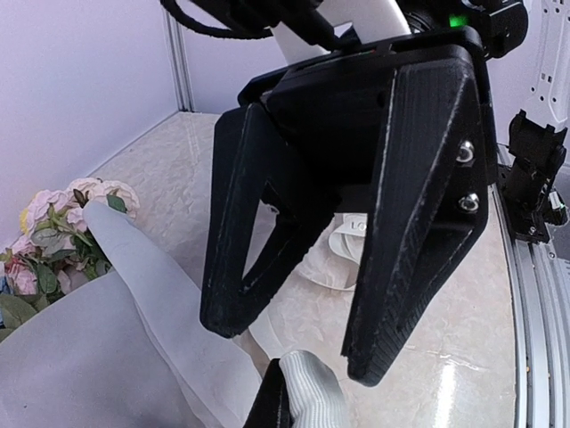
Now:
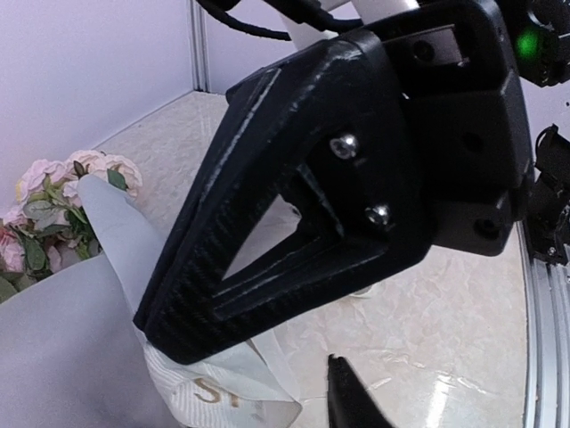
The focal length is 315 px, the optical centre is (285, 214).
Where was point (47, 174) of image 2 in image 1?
[51, 203]
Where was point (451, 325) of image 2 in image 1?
[437, 308]
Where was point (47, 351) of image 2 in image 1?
[70, 363]
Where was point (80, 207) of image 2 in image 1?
[85, 231]
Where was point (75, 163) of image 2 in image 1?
[75, 191]
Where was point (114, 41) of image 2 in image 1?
[99, 70]
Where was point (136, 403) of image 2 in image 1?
[155, 402]
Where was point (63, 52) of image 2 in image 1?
[52, 85]
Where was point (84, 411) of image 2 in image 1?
[107, 414]
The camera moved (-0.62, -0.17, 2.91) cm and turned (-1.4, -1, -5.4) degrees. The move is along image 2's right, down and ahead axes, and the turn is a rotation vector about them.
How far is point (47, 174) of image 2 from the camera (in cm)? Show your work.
Same point in image 1: (51, 203)
Lens distortion: too large to triangulate
Estimated depth ≈ 28.4 cm
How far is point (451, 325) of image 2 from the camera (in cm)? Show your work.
Same point in image 1: (437, 308)
Lens distortion: too large to triangulate
Estimated depth ≈ 26.4 cm
